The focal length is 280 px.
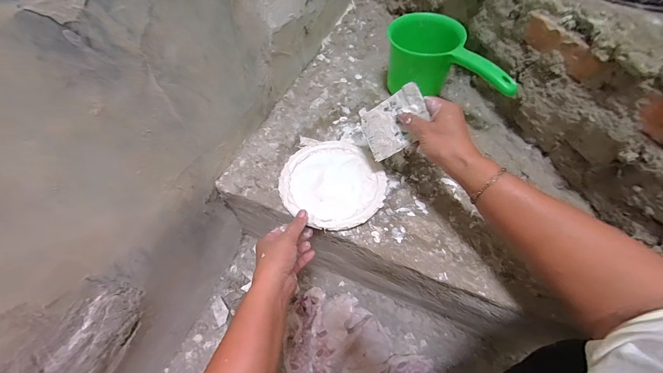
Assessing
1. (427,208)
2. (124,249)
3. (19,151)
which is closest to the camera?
(19,151)

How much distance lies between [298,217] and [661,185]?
44.3 centimetres

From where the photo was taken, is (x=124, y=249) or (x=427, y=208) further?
(x=427, y=208)

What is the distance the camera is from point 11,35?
0.209 meters

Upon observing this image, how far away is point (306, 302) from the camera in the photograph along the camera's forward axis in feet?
1.938

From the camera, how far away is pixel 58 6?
227 mm

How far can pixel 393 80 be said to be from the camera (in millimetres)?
575

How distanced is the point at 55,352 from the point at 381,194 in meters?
0.452

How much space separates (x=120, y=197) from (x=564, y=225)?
1.582 feet

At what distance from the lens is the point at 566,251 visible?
10.92 inches

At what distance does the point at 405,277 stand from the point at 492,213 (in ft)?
0.606

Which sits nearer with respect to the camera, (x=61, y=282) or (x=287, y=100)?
(x=61, y=282)

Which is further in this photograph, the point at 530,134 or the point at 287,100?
the point at 287,100

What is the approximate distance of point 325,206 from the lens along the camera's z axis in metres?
0.459

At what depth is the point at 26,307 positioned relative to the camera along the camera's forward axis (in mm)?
278

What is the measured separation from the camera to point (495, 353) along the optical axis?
537 millimetres

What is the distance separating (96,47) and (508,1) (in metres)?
0.560

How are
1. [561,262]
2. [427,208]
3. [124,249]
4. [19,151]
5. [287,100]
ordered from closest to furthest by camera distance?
1. [19,151]
2. [561,262]
3. [124,249]
4. [427,208]
5. [287,100]

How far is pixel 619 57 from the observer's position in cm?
33.1

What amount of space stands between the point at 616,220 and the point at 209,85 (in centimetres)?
59.9

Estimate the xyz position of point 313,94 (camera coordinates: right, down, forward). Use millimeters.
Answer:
(-39, -199, 612)

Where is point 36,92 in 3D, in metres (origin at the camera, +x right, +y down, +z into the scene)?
(-0.243, -0.077, 0.232)

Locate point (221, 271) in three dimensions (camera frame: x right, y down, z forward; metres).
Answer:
(-0.241, 0.186, 0.617)
